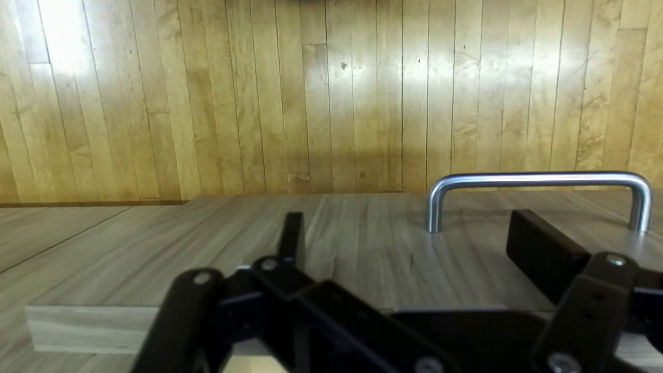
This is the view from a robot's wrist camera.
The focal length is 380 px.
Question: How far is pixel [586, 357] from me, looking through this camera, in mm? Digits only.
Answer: 71

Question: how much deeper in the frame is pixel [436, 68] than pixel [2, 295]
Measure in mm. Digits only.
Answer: 349

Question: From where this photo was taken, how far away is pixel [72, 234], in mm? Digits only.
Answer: 709

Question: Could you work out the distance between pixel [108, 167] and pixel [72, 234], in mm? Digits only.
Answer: 319

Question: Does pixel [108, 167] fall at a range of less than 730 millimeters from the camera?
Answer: no

